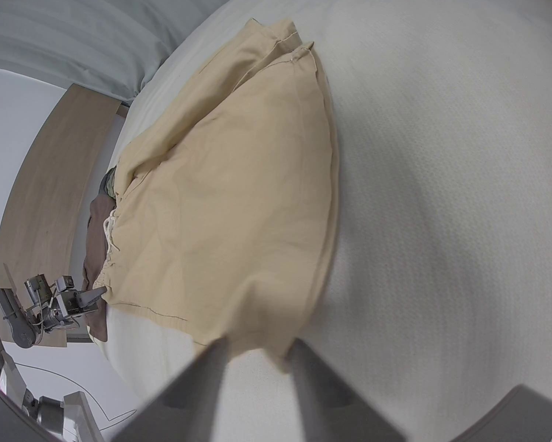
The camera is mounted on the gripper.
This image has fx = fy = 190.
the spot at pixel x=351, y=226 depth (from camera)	0.104 metres.
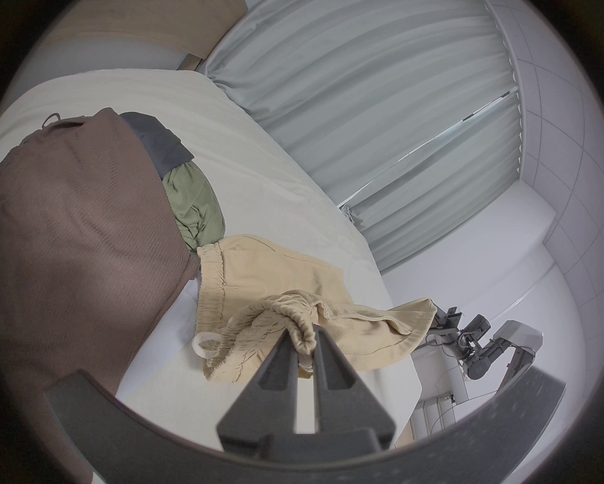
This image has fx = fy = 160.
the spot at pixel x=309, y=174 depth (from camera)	1.185 metres.
